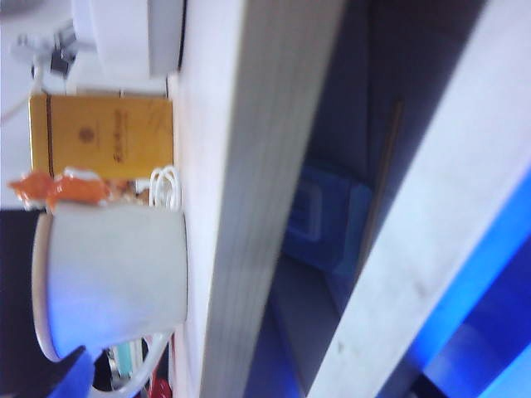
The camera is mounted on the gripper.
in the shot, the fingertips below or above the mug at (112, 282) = Below.
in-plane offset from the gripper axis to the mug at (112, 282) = Left 8.2 centimeters / down 7.0 centimeters.
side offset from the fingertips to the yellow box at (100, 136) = Left 16.5 centimeters.
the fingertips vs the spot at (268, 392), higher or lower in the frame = Higher.
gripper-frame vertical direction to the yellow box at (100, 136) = Down.
